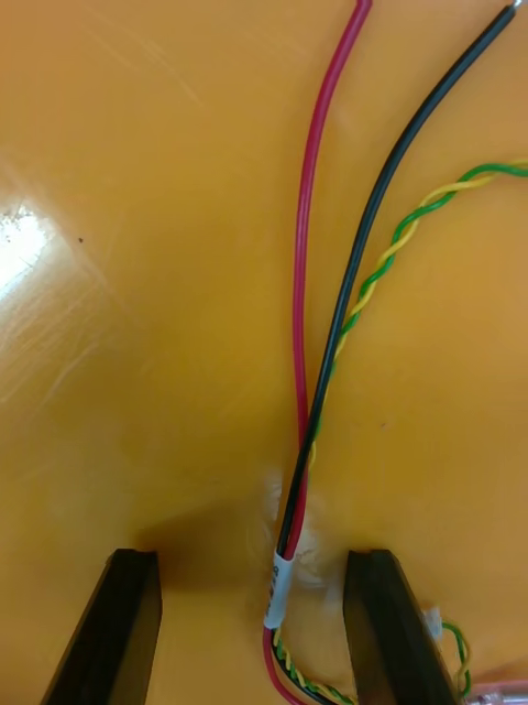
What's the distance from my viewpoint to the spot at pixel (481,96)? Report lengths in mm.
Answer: About 64 mm.
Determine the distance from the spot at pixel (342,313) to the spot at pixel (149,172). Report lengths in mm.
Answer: About 40 mm.
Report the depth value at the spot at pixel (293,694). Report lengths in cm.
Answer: About 12.1 cm.
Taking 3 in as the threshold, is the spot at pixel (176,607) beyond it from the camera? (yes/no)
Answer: Yes.
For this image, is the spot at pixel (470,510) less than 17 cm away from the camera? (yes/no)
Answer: Yes.
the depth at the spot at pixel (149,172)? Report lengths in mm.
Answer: About 71 mm.
